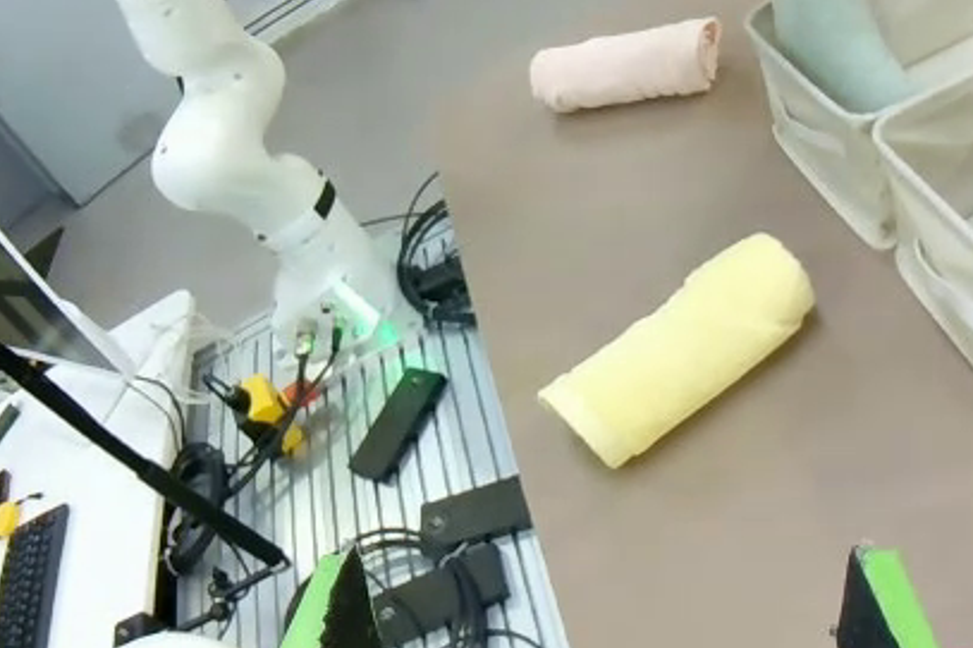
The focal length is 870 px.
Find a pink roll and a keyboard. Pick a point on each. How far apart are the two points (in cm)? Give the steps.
Pink roll: pixel (661, 63), depth: about 92.8 cm
Keyboard: pixel (32, 560), depth: about 98.2 cm
Offset across the image: about 103.2 cm
Depth offset = 98.2 - 92.8 = 5.4 cm
Straight-line distance = sqrt(offset across the image^2 + depth offset^2) = sqrt(103.2^2 + 5.4^2) = 103.3 cm
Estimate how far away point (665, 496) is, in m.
0.646
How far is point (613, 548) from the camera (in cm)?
63.4
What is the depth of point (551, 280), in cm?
85.1
